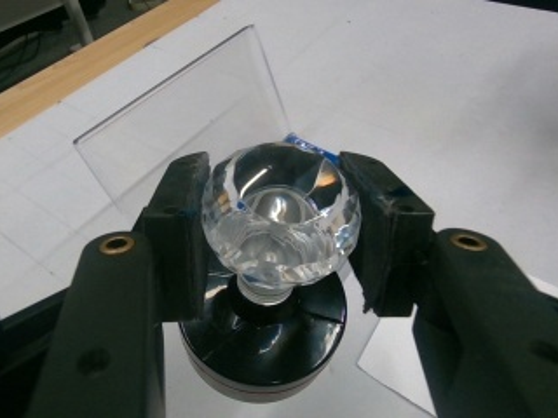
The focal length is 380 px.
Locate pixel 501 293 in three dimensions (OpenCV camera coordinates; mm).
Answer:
(37, 14, 65)

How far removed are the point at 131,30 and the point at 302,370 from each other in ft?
1.594

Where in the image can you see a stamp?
(279, 229)

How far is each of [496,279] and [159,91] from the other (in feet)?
0.596

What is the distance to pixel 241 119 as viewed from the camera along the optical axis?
253 mm

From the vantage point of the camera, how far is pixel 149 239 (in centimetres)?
7.7

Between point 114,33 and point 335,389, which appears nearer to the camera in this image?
point 335,389

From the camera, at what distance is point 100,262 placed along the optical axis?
0.070 meters

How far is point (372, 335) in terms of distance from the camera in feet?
0.685

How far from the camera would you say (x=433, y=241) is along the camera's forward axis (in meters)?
0.081

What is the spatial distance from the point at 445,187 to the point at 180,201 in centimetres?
24.2

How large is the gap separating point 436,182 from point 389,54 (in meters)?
0.175

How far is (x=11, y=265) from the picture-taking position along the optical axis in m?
0.232

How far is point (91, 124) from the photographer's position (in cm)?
32.1

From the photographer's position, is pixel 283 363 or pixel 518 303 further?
pixel 283 363

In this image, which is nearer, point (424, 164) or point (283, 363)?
point (283, 363)

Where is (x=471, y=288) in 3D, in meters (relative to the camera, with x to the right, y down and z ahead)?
(0.033, 0.013, 0.066)

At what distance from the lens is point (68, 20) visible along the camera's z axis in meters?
1.684
